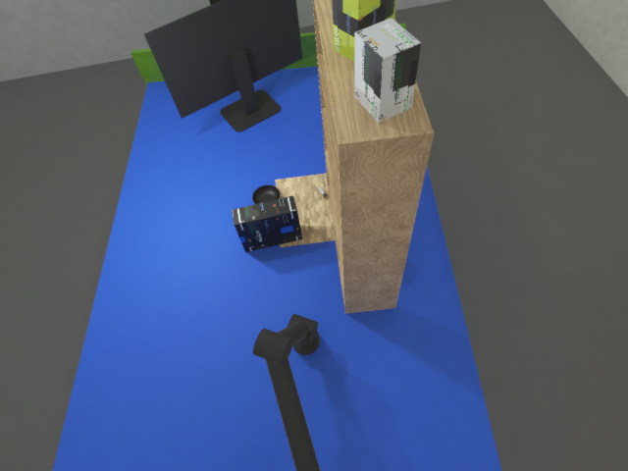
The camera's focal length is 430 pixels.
[request] How much distance separates the camera from the bowl at x=265, y=193 in feet?
[reply] I'd estimate 5 ft.
[request] For this image, is the camera closer to the box at x=385, y=69 or not, when compared with the monitor at x=228, y=56? (yes/no)
[reply] Yes.
[request] I want to know how far the surface at x=562, y=204 is from the camera. [feet]
[reply] Roughly 8 ft from the viewpoint.
[request] For the log: distance between the bowl at x=265, y=193 and the box at x=385, y=69 in feet?
[reply] I'd say 3 ft.
